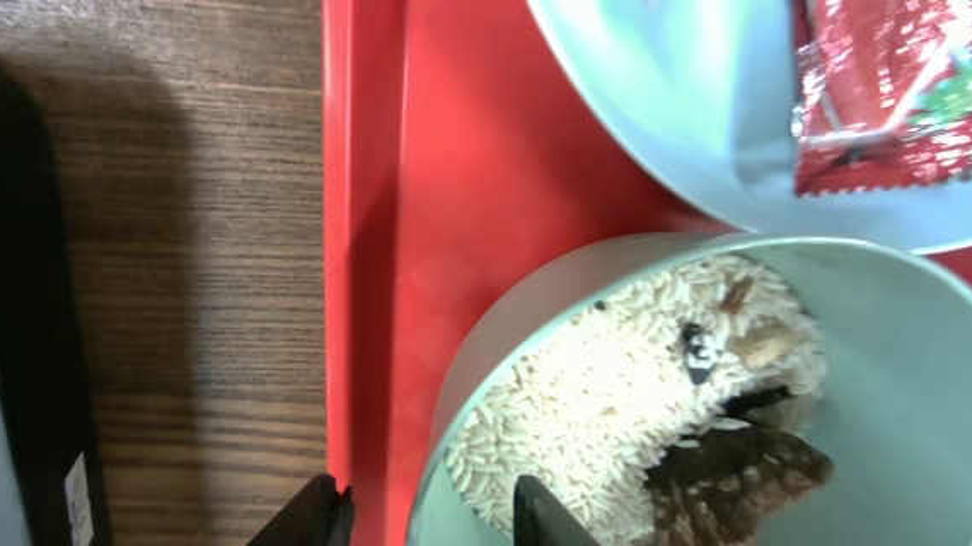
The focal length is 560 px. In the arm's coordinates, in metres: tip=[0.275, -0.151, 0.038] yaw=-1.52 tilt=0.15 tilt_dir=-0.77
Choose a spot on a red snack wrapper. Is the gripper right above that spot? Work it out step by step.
Red snack wrapper: at (885, 65)
Spot straight below the gripper: (405, 373)
Error right in the picture ≈ 0.094 m
Error up in the picture ≈ 0.073 m
Picture right, in the arm's axes = (cos(yaw), sin(yaw)) = (cos(-1.52), sin(-1.52)) = (0.051, -0.999)
Picture up, in the arm's axes = (-sin(yaw), cos(yaw)) = (0.999, 0.051)
Move = error right × picture right + error up × picture up = 0.094 × (0.051, -0.999) + 0.073 × (0.999, 0.051) = (0.078, -0.090) m
New position = tip + move = (0.275, -0.151) + (0.078, -0.090) = (0.353, -0.241) m
Distance to move = √(0.078² + (-0.090)²) = 0.119 m
Lined up (within 0.02 m)? 0.119 ≥ 0.02, so no
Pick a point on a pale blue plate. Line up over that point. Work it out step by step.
Pale blue plate: at (677, 65)
Spot straight below the gripper: (405, 373)
Error right in the picture ≈ 0.058 m
Error up in the picture ≈ 0.073 m
Picture right, in the arm's axes = (cos(yaw), sin(yaw)) = (cos(-1.52), sin(-1.52)) = (0.051, -0.999)
Picture up, in the arm's axes = (-sin(yaw), cos(yaw)) = (0.999, 0.051)
Move = error right × picture right + error up × picture up = 0.058 × (0.051, -0.999) + 0.073 × (0.999, 0.051) = (0.076, -0.054) m
New position = tip + move = (0.275, -0.151) + (0.076, -0.054) = (0.351, -0.205) m
Distance to move = √(0.076² + (-0.054)²) = 0.093 m
Lined up before the move (within 0.02 m)? 0.093 ≥ 0.02, so no
